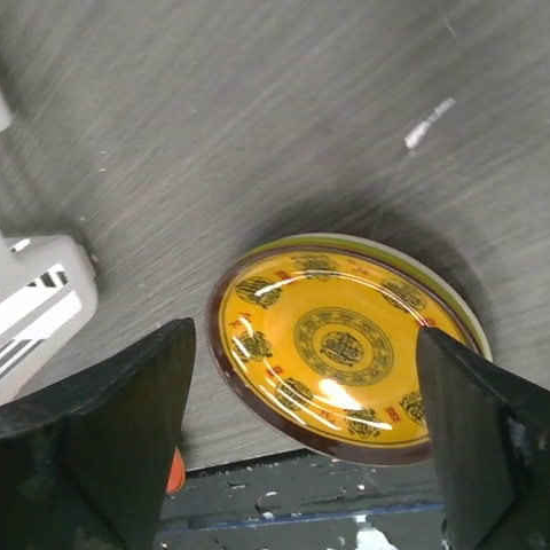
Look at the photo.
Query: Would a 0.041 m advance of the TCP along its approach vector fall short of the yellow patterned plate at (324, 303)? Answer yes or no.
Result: Yes
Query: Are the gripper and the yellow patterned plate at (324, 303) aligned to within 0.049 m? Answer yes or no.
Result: No
